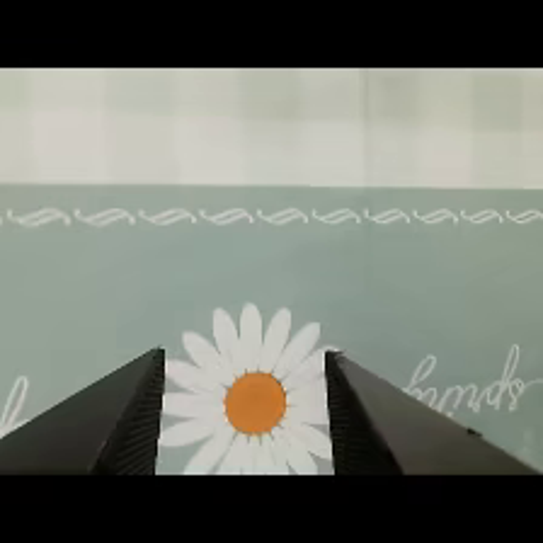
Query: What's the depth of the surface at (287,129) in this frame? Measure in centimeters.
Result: Approx. 34.9 centimeters.
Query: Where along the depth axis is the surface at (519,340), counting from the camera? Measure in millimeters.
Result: Approx. 396 millimeters.
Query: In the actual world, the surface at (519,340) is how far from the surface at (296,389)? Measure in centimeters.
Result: Approx. 16.3 centimeters.
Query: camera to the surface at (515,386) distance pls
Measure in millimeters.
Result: Approx. 394 millimeters.
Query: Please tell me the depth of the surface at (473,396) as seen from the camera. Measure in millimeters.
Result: Approx. 385 millimeters.
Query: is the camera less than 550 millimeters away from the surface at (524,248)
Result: Yes.
